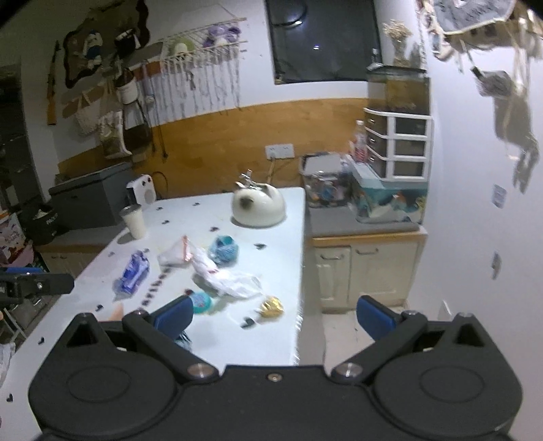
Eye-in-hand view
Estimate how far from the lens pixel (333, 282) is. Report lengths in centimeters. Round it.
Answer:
~121 cm
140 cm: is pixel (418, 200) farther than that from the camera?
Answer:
no
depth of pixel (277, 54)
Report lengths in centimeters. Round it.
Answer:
~123 cm
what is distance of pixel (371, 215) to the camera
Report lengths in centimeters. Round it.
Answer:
~107 cm
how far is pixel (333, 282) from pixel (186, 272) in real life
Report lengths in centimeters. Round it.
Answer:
~81 cm
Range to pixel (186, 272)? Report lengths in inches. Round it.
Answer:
~23 in
